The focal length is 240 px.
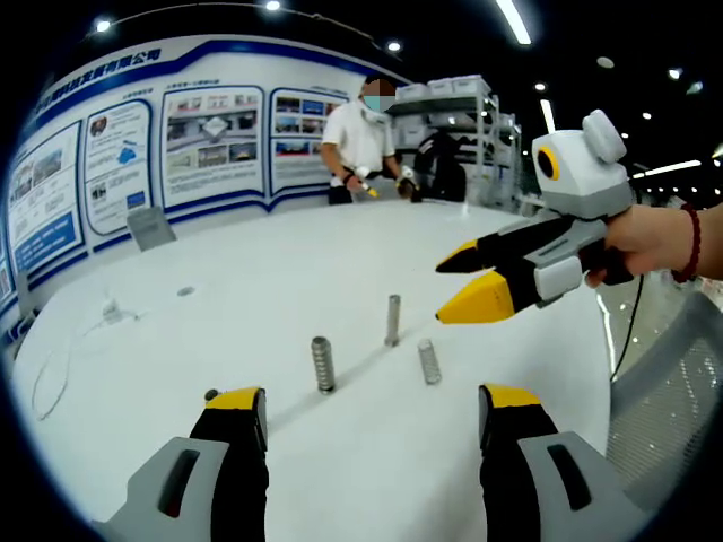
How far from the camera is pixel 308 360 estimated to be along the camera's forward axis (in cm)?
23.1

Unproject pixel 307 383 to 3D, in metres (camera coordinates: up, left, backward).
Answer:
(-0.099, 0.056, -0.203)

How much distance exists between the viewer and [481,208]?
4.556ft

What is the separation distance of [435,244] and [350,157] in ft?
3.48

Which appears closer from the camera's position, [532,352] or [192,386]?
[192,386]

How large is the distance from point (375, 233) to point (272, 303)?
0.44m

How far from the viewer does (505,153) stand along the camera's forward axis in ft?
8.65

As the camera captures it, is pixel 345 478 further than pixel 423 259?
No

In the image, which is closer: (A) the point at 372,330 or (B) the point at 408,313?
(A) the point at 372,330

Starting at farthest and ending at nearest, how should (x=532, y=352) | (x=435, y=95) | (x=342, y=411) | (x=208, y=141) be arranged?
1. (x=435, y=95)
2. (x=208, y=141)
3. (x=532, y=352)
4. (x=342, y=411)

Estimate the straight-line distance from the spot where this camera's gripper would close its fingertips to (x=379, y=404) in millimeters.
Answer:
83

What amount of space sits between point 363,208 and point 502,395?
3.850 ft

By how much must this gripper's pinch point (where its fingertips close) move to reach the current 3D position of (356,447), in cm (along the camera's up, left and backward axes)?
(-6.7, 1.2, -2.9)

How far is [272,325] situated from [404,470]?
22.7cm

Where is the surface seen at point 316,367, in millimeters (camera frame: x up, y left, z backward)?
(-73, 42, -181)

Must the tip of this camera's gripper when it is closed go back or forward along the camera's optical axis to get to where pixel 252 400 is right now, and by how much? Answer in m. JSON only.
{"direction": "back", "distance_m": 0.029}

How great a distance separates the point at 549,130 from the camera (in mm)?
2975

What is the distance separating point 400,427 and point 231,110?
2363 mm

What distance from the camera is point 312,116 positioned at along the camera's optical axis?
2027mm

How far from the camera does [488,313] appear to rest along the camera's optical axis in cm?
13.4

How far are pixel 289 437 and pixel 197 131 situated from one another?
2.22 metres

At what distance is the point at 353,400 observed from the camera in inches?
7.35

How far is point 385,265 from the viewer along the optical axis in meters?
0.47

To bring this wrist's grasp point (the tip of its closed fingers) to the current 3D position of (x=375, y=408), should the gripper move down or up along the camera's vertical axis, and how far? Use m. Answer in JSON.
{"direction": "down", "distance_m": 0.051}

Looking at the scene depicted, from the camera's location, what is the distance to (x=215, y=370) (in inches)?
7.94

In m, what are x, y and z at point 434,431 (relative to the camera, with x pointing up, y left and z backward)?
(-0.121, -0.051, -0.154)

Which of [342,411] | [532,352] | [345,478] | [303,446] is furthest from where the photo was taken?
[532,352]
